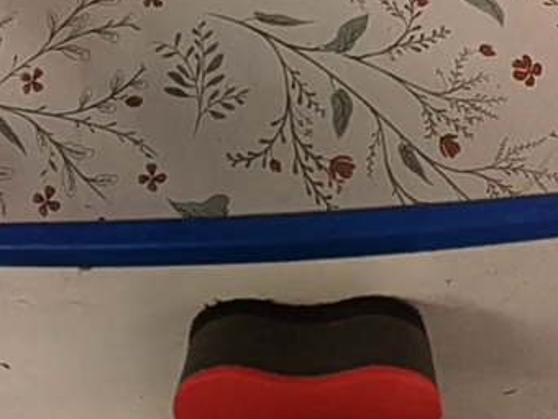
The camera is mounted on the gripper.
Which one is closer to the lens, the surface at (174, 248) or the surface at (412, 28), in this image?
The surface at (174, 248).

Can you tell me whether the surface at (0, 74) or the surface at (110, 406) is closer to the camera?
The surface at (110, 406).

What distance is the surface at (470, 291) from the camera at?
0.083 m.

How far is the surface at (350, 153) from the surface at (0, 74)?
0.184 m.

